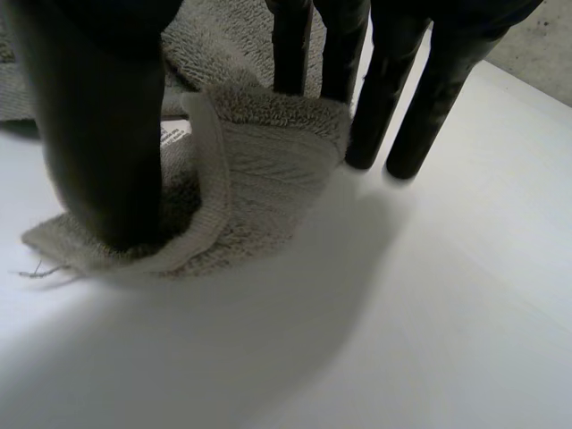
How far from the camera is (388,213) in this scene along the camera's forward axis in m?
0.265

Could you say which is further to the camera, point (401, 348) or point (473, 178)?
point (473, 178)

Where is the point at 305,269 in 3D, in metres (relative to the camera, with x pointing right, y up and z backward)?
(0.014, -0.036, -0.217)

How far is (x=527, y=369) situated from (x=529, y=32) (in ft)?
1.768

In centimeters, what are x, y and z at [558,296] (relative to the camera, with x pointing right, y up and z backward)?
(20.4, -6.3, -25.9)

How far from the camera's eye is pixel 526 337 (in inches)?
9.08

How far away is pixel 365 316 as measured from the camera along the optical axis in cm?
20.9

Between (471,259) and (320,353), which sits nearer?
(320,353)

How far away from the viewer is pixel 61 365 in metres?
0.159

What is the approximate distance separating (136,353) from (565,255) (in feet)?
1.080

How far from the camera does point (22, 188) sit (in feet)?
0.673

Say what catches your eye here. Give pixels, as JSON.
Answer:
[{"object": "towel", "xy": [269, 151]}]

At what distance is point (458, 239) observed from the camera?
0.878 feet

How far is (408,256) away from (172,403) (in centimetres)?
17.1

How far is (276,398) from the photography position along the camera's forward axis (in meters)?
0.172

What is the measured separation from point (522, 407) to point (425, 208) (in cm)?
14.1

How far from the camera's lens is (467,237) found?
272mm

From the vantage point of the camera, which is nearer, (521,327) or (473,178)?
(521,327)
